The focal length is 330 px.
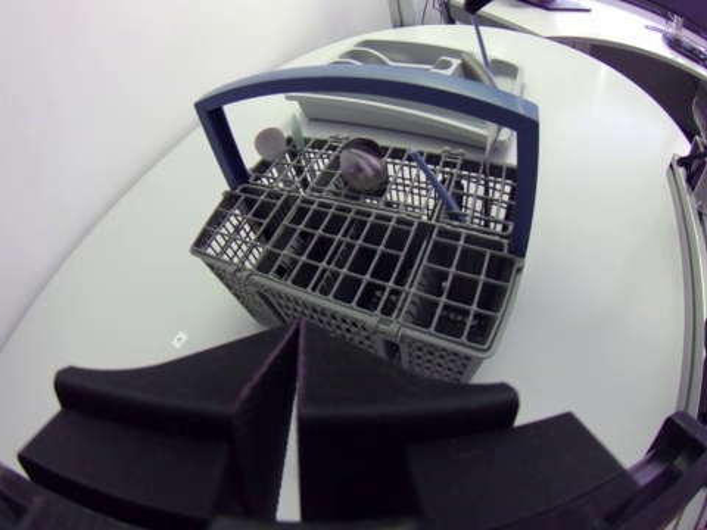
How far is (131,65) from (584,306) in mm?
783

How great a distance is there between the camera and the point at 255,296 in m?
0.24

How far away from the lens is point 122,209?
498 mm

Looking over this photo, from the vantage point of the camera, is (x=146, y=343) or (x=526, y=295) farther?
(x=146, y=343)

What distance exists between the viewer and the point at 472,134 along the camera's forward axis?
15.27 inches

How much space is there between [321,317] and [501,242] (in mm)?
120

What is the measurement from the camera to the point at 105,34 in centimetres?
36.4

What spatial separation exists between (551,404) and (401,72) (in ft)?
0.88

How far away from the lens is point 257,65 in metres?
0.70

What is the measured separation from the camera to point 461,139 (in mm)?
411

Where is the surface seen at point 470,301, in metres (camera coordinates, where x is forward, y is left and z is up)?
(0.185, -0.068, -0.021)

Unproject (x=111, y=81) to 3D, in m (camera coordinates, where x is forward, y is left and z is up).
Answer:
(0.423, 0.438, 0.334)

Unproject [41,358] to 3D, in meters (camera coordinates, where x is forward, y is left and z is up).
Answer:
(0.332, 0.472, -0.161)

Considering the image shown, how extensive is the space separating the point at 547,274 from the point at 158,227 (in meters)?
0.52

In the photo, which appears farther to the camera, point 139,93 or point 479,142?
point 139,93

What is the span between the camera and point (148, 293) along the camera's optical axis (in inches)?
14.63

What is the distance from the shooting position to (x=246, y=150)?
51.5 centimetres

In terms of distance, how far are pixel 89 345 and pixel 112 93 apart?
1.485 feet

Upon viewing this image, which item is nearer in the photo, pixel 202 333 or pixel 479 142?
pixel 202 333

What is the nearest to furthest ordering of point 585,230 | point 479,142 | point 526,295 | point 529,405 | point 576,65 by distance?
point 529,405 < point 526,295 < point 585,230 < point 479,142 < point 576,65

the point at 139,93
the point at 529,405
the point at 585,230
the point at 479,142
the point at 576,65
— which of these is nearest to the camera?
the point at 529,405

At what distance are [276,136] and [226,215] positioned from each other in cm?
8.2

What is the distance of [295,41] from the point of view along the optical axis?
77.7 centimetres
